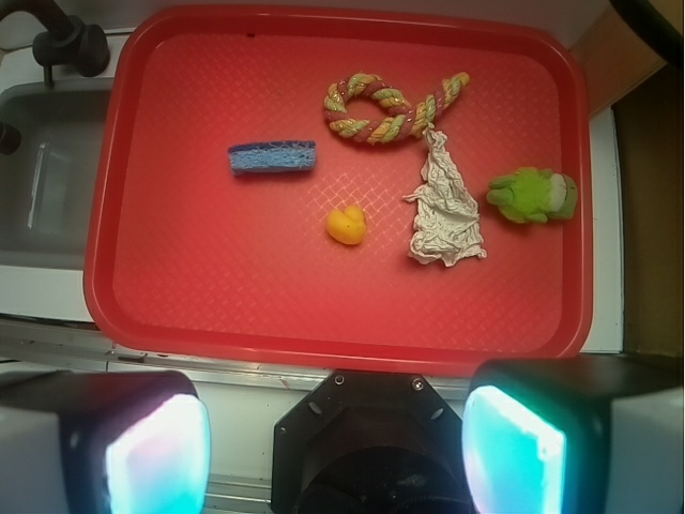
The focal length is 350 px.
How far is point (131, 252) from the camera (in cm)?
29.9
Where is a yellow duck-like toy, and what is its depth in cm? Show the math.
Position in the image: (347, 226)
Edge pixels: (325, 225), (366, 225)
Apparent span = 366 - 325 = 41 px
Real span: about 3.2 cm
Depth = focal length * real span / apparent span = 350 * 3.2 / 41 = 27.3 cm
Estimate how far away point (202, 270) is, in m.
0.30
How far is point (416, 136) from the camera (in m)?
0.30
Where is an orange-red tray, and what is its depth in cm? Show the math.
Position in the image: (214, 300)
Edge pixels: (98, 171), (590, 207)
Apparent span = sqrt((590 - 98)^2 + (207 - 171)^2) = 493 px
Real span: about 41.5 cm
Depth = focal length * real span / apparent span = 350 * 41.5 / 493 = 29.5 cm
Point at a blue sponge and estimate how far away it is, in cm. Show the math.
Position in the image: (272, 157)
Edge pixels: (229, 159), (316, 155)
Apparent span = sqrt((316 - 229)^2 + (159 - 155)^2) = 87 px
Real span: about 7.0 cm
Depth = focal length * real span / apparent span = 350 * 7.0 / 87 = 28.2 cm
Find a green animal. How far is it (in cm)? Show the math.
Position in the image: (532, 195)
Edge pixels: (486, 195), (577, 195)
Apparent span = 577 - 486 = 91 px
Real span: about 7.2 cm
Depth = focal length * real span / apparent span = 350 * 7.2 / 91 = 27.7 cm
